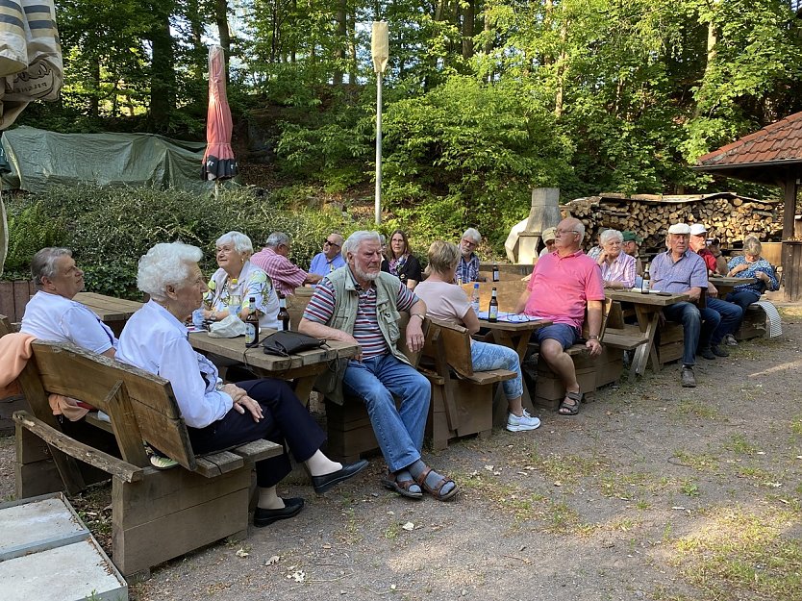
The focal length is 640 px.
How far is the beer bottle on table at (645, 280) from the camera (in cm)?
597.3
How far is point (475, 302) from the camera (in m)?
5.457
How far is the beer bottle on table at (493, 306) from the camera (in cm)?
468.8
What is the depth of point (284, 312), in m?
3.941
